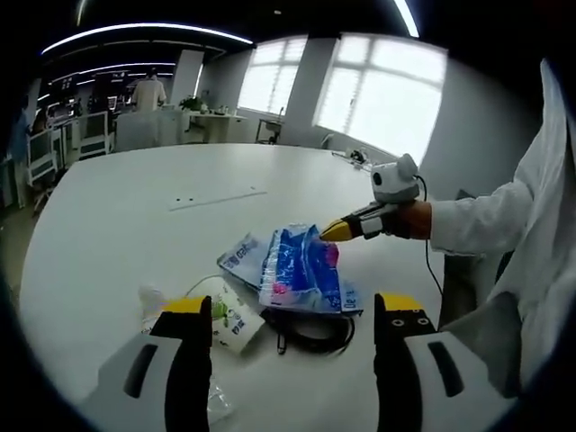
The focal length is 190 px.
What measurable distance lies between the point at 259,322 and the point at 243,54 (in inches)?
221.60

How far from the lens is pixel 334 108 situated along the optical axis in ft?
8.238

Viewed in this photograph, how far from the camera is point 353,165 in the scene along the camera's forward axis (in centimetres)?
141.3

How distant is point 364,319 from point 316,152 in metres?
1.351

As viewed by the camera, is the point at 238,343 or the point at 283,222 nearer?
the point at 238,343

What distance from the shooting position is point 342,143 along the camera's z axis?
2507 mm

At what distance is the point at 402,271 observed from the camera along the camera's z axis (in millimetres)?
390

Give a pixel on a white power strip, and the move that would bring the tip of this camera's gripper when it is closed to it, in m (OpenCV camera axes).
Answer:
(221, 198), offset (-0.183, -0.091, 0.345)

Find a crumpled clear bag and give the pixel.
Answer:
(148, 300)

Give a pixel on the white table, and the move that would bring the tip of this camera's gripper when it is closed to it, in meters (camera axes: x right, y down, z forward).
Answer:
(135, 225), offset (-0.320, -0.027, 0.163)

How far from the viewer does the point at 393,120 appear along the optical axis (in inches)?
77.67

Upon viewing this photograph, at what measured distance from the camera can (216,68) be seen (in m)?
4.407

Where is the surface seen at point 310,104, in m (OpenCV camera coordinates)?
(0.271, -1.777, 2.720)

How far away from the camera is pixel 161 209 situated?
35.8 cm

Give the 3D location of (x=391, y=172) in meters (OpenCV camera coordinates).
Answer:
(0.160, -0.068, 0.274)

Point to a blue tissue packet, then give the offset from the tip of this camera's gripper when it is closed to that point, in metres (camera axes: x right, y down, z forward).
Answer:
(301,265), offset (0.014, 0.017, 0.117)

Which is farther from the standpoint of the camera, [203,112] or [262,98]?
[262,98]

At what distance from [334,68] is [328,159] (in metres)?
2.158

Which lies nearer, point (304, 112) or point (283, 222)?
point (283, 222)

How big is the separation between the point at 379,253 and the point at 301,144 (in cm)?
286.4

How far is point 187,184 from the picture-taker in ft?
1.578

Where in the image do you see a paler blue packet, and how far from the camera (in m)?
(240, 256), 0.285 m
